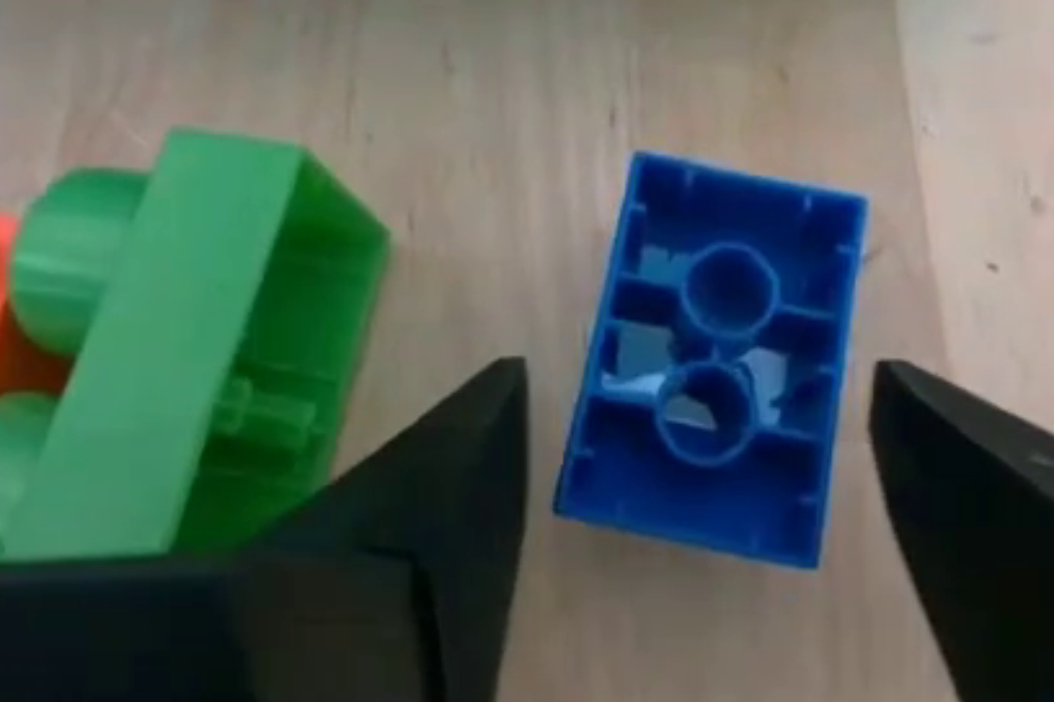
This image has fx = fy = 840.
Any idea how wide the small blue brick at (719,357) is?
3.0 cm
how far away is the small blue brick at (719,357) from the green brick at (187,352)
6.1 cm
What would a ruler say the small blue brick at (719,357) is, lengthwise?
4.6 cm
